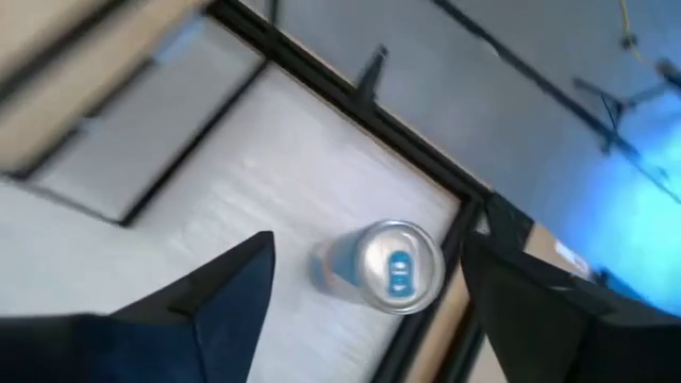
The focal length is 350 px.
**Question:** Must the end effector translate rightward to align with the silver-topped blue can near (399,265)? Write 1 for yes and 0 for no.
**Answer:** 1

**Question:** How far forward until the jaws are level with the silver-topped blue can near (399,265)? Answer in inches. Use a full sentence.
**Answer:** The forward offset of the silver-topped blue can near (399,265) from the gripper's fingertips along the approach axis is 2.6 in.

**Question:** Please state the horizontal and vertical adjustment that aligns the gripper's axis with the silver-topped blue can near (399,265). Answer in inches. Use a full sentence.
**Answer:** The alignment correction needed for the silver-topped blue can near (399,265) in the gripper frame is 0.9 in right and 1.9 in down.

